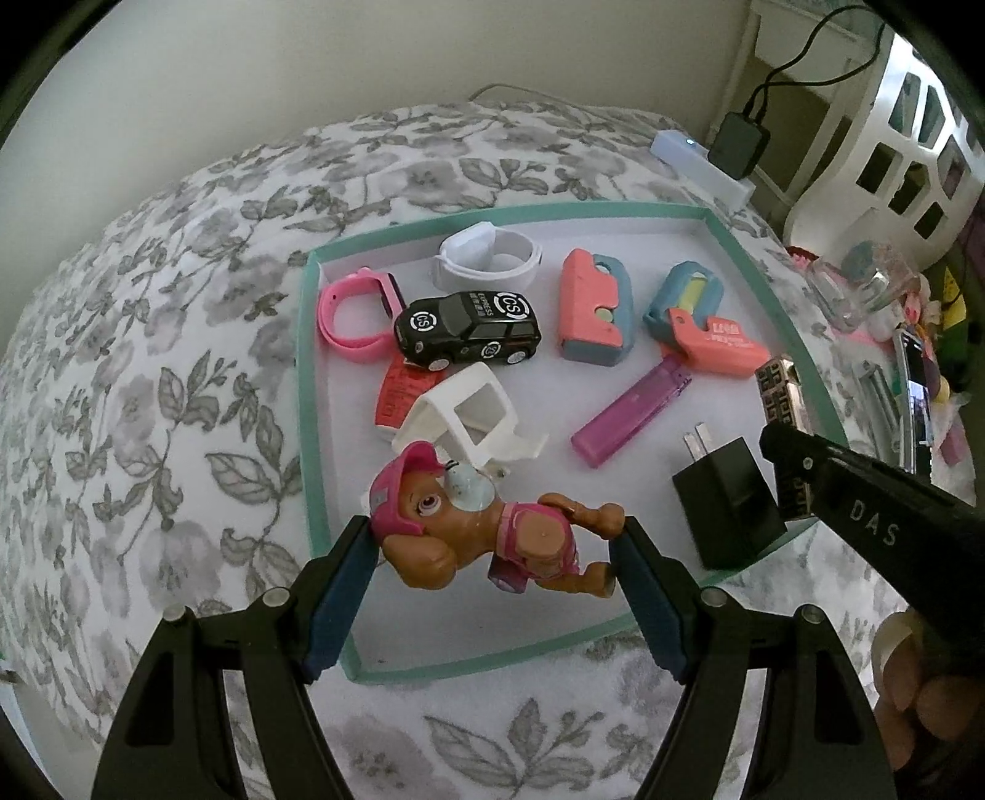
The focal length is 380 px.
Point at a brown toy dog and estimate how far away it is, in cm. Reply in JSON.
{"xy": [439, 517], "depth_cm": 9.7}
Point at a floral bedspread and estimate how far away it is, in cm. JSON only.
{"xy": [186, 462], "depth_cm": 17.5}
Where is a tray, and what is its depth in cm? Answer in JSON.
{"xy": [408, 634], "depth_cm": 14.8}
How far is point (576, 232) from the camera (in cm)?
23.3
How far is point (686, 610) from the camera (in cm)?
6.6
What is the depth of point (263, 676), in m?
0.047
